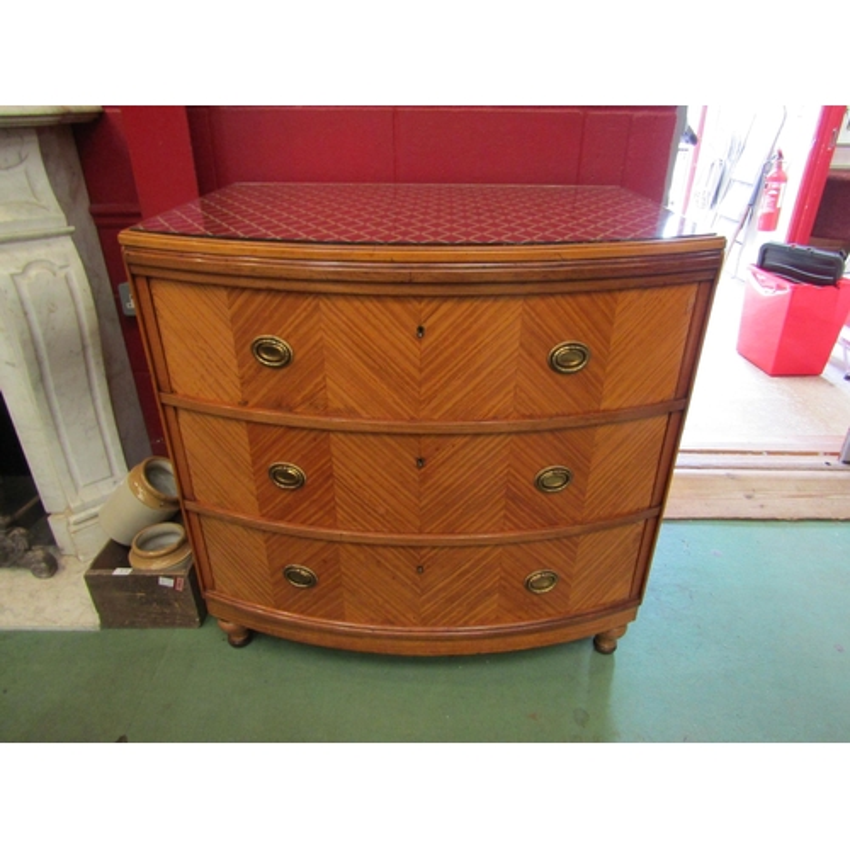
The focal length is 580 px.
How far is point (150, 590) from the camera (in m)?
1.548
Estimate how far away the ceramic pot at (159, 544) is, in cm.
153.8
